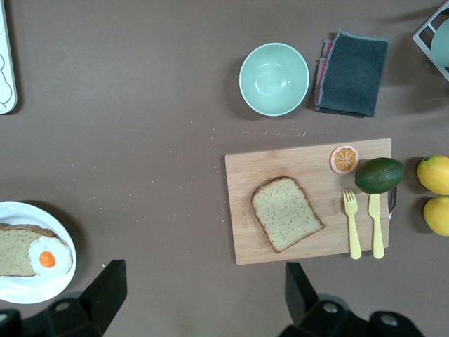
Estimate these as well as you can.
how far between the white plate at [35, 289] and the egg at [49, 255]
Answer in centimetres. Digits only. 9.9
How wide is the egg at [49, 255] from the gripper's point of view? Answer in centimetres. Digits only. 8.7
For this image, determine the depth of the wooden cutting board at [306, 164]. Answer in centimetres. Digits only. 53.4
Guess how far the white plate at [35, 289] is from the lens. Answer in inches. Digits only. 22.2
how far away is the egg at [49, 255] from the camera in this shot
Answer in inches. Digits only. 21.0
